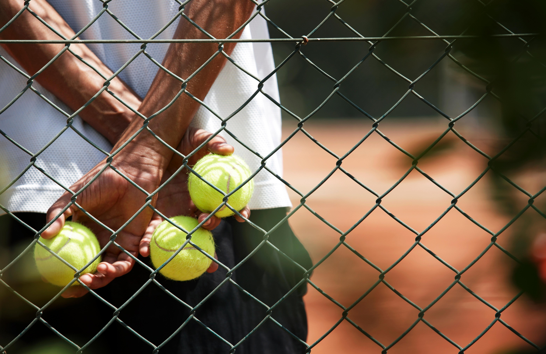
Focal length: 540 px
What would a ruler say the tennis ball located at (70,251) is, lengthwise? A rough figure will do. 0.07 m
